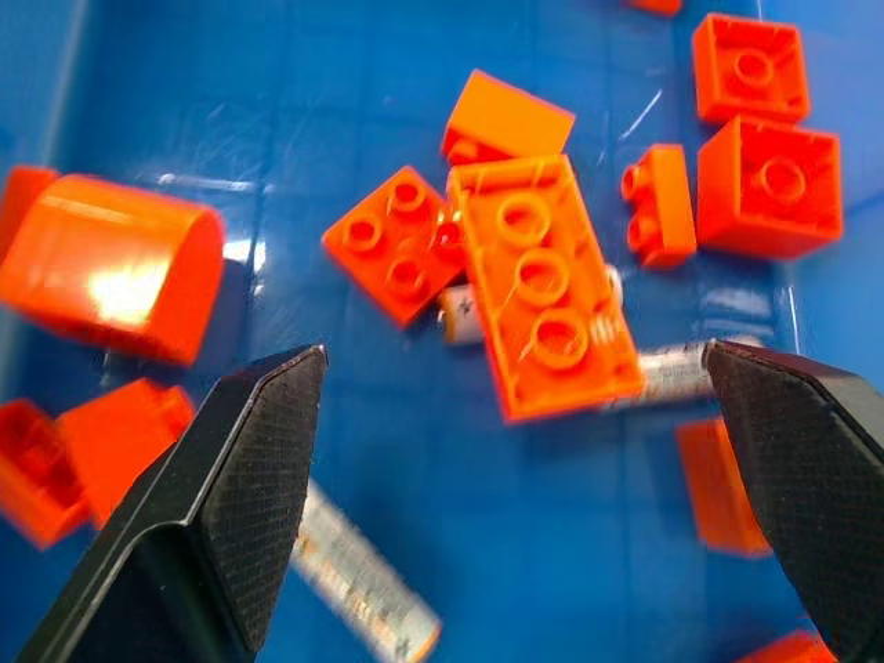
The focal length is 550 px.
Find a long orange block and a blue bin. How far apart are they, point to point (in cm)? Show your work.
Long orange block: pixel (660, 235), depth ≈ 14.6 cm
Blue bin: pixel (544, 535), depth ≈ 13.6 cm
Difference in the image plane ≈ 8.4 cm
Depth difference = 14.6 - 13.6 = 1.0 cm
Total distance = sqrt(difference in the image plane^2 + depth difference^2) = sqrt(8.4^2 + 1.0^2) = 8.5 cm
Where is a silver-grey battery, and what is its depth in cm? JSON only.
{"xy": [333, 555], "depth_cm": 11.7}
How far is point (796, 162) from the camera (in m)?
0.148
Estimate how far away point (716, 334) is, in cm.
15.4
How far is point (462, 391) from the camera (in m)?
0.142
